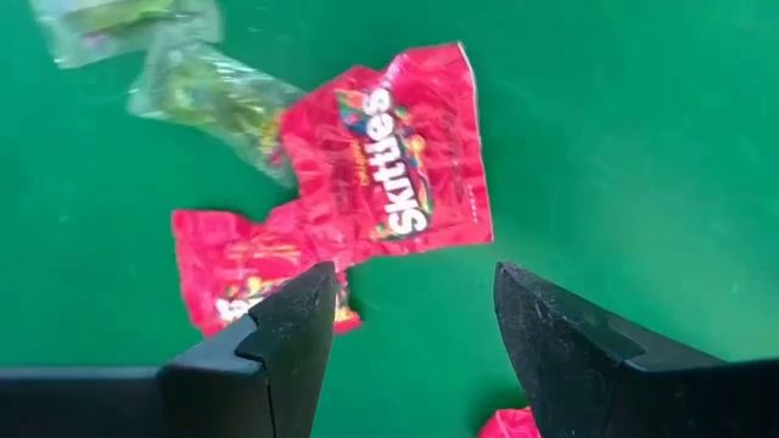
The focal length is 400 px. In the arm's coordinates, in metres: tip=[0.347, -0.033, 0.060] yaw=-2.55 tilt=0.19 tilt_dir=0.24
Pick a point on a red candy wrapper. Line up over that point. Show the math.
Red candy wrapper: at (382, 140)
Spot straight below the gripper: (437, 221)
Offset right in the picture ≈ -0.022 m
Offset up in the picture ≈ 0.033 m
Picture right, in the arm's axes = (cos(yaw), sin(yaw)) = (cos(-2.55), sin(-2.55)) = (-0.830, -0.558)
Picture up, in the arm's axes = (-sin(yaw), cos(yaw)) = (0.558, -0.830)
Move = offset right × picture right + offset up × picture up = -0.022 × (-0.830, -0.558) + 0.033 × (0.558, -0.830) = (0.037, -0.015) m
New position = tip + move = (0.347, -0.033) + (0.037, -0.015) = (0.384, -0.048) m
Length of the move = √(0.037² + (-0.015)²) = 0.040 m
Lined up before moving (within 0.02 m)? 0.040 ≥ 0.02, so no
